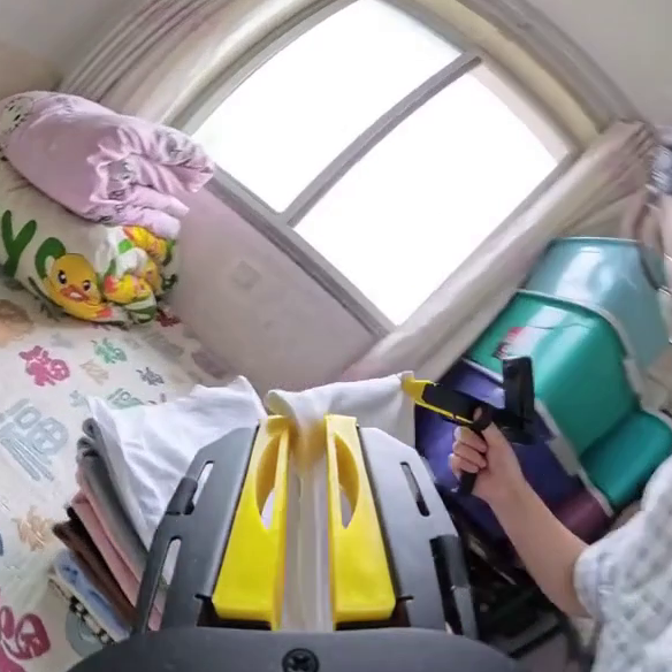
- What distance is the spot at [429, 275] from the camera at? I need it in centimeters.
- 132.4 centimeters
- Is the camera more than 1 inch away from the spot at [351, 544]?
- yes
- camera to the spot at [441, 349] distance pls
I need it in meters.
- 1.040 meters
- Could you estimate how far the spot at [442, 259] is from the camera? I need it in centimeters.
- 131.6 centimeters
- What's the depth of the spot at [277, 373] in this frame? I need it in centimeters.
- 118.2 centimeters
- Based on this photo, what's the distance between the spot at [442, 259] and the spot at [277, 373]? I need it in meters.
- 0.814 meters
